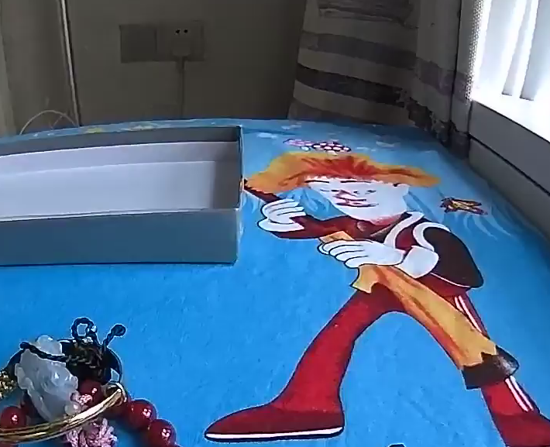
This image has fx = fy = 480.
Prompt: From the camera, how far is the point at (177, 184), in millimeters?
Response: 357

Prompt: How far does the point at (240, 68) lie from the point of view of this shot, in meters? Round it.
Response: 0.99

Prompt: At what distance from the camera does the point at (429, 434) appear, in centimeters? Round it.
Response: 16

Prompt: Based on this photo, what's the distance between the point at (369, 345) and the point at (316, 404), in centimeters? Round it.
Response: 5

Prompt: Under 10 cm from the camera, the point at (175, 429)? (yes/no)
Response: No

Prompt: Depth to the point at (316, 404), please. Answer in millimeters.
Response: 175

